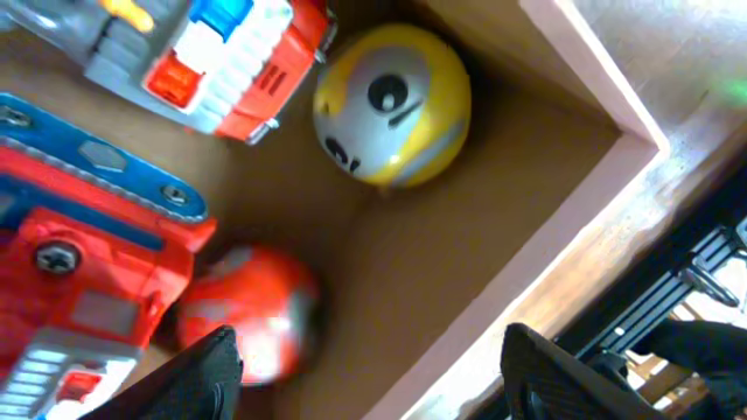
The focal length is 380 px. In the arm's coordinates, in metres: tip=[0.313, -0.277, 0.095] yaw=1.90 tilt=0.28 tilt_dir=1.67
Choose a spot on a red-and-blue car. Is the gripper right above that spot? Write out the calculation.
Red-and-blue car: pixel (81, 257)
Where the gripper would land: (316, 177)
Offset right in the picture ≈ -0.077 m
Offset up in the picture ≈ 0.007 m, after correcting for the viewing angle (in raw pixels, the point is below the landing spot)
Picture right, in the arm's axes = (cos(yaw), sin(yaw)) = (cos(1.90), sin(1.90)) = (-0.323, 0.946)
Picture up, in the arm's axes = (-sin(yaw), cos(yaw)) = (-0.946, -0.323)
Move = offset right × picture right + offset up × picture up = -0.077 × (-0.323, 0.946) + 0.007 × (-0.946, -0.323) = (0.018, -0.075) m
New position = tip + move = (0.313, -0.277) + (0.018, -0.075) = (0.331, -0.352) m
Distance to move = √(0.018² + (-0.075)²) = 0.077 m
Lined up (within 0.02 m)? 0.077 ≥ 0.02, so no
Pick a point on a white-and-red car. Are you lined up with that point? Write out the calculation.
White-and-red car: pixel (222, 58)
Where the gripper would land: (316, 177)
Offset right in the picture ≈ -0.026 m
Offset up in the picture ≈ 0.063 m
Picture right, in the arm's axes = (cos(yaw), sin(yaw)) = (cos(1.90), sin(1.90)) = (-0.323, 0.946)
Picture up, in the arm's axes = (-sin(yaw), cos(yaw)) = (-0.946, -0.323)
Move = offset right × picture right + offset up × picture up = -0.026 × (-0.323, 0.946) + 0.063 × (-0.946, -0.323) = (-0.051, -0.045) m
New position = tip + move = (0.313, -0.277) + (-0.051, -0.045) = (0.262, -0.322) m
Distance to move = √((-0.051)² + (-0.045)²) = 0.068 m
Lined up (within 0.02 m)? 0.068 ≥ 0.02, so no
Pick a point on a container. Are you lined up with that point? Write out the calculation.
Container: pixel (590, 76)
Where the gripper would land: (316, 177)
Offset right in the picture ≈ 0.053 m
Offset up in the picture ≈ 0.061 m
Picture right, in the arm's axes = (cos(yaw), sin(yaw)) = (cos(1.90), sin(1.90)) = (-0.323, 0.946)
Picture up, in the arm's axes = (-sin(yaw), cos(yaw)) = (-0.946, -0.323)
Move = offset right × picture right + offset up × picture up = 0.053 × (-0.323, 0.946) + 0.061 × (-0.946, -0.323) = (-0.075, 0.030) m
New position = tip + move = (0.313, -0.277) + (-0.075, 0.030) = (0.238, -0.247) m
Distance to move = √((-0.075)² + 0.030²) = 0.081 m
Lined up (within 0.02 m)? 0.081 ≥ 0.02, so no
